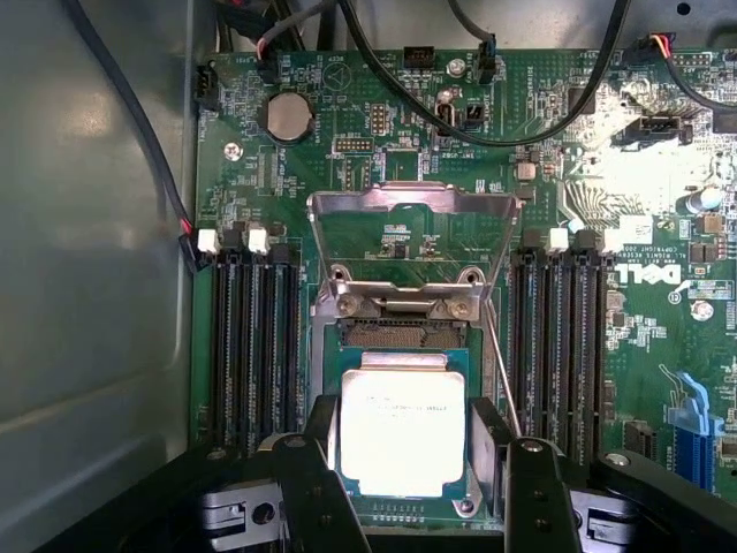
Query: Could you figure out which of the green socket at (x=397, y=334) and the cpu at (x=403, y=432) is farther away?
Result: the green socket
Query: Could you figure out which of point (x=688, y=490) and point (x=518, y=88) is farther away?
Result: point (x=518, y=88)
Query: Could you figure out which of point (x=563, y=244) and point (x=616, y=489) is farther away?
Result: point (x=563, y=244)
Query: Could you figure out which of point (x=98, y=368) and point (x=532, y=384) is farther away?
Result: point (x=532, y=384)
